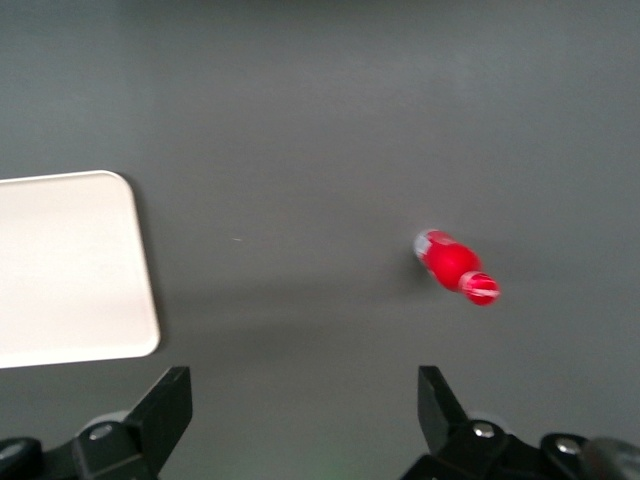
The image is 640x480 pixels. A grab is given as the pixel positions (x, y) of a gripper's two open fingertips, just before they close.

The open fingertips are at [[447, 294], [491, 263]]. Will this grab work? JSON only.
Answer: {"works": true}

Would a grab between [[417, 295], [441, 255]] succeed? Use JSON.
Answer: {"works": false, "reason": "misses"}

